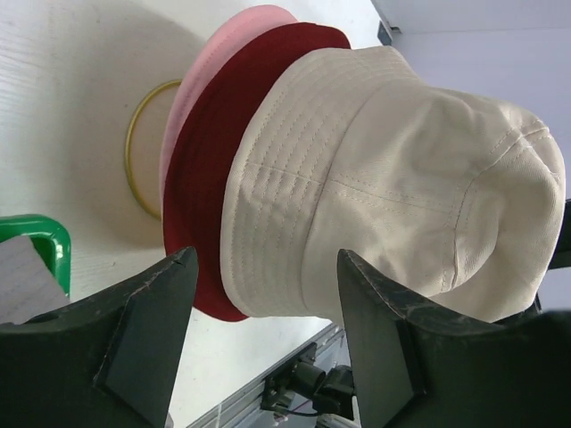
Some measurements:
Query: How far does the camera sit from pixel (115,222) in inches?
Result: approximately 12 inches
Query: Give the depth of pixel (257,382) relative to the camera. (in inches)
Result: approximately 24 inches
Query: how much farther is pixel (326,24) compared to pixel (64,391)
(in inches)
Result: approximately 19 inches
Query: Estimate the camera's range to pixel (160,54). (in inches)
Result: approximately 12 inches
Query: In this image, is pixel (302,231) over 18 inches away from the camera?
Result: no
